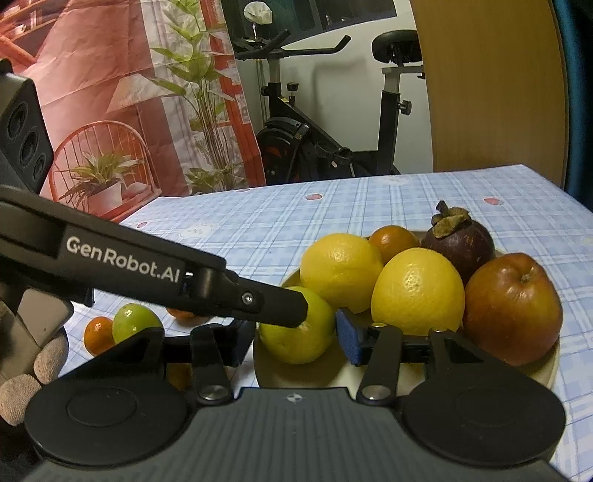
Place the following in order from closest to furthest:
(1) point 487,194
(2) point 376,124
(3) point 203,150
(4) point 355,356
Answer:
(4) point 355,356
(1) point 487,194
(3) point 203,150
(2) point 376,124

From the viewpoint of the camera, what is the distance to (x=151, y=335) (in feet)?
0.267

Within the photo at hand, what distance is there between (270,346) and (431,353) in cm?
8.2

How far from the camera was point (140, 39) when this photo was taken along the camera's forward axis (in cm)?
70.4

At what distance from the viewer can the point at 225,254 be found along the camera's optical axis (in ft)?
1.056

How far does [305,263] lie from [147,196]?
3.150 feet

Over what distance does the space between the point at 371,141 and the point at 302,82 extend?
1.668 feet

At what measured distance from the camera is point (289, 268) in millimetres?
272

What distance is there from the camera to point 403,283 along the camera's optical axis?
13.8 cm

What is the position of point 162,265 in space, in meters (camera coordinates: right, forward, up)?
(-0.039, 0.076, -0.005)

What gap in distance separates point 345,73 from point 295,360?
136.5 centimetres

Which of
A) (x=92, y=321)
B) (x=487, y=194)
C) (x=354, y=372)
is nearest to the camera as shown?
(x=354, y=372)

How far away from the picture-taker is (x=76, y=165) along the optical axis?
27.78 inches

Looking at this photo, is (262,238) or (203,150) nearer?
(262,238)

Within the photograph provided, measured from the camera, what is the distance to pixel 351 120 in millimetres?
1266

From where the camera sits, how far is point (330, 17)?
3.605 ft

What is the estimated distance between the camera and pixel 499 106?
0.371 metres

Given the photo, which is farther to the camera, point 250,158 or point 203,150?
point 250,158

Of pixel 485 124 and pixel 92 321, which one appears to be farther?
pixel 485 124

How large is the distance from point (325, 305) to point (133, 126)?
1.025m

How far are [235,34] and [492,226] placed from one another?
183.1 cm

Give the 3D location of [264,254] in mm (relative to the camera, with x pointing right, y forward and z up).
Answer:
(-33, 306, -8)

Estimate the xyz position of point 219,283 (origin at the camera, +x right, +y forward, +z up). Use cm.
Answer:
(-2.5, 9.1, -1.2)
